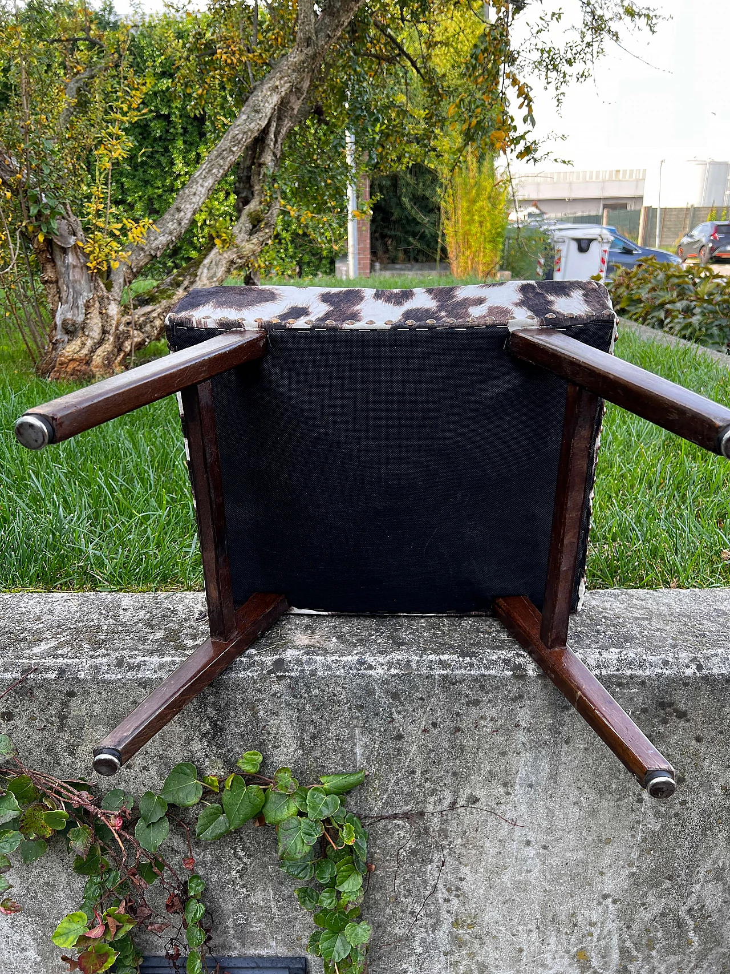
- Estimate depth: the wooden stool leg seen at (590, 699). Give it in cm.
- 96 cm
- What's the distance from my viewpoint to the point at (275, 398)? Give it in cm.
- 98 cm
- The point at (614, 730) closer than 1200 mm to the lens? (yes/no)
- yes
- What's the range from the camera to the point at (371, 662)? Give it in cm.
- 106 cm
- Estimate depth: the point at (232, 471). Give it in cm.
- 104 cm
